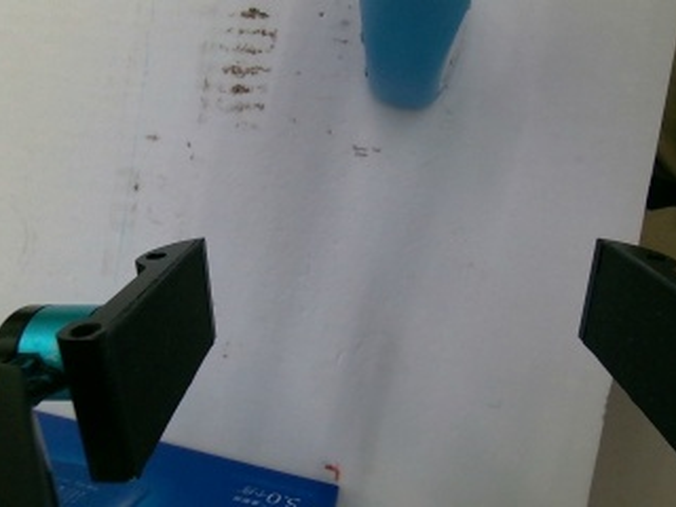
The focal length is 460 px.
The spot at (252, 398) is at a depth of 0.275 m.
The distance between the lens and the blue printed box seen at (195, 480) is 0.259 m.
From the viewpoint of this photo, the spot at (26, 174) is 0.290 m away.
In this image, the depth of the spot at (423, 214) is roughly 0.260 m.
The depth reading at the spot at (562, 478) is 0.254 m.
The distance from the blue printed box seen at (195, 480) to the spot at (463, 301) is 0.182 m.
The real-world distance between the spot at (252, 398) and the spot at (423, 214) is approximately 0.148 m.
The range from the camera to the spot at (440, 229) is 0.259 m.
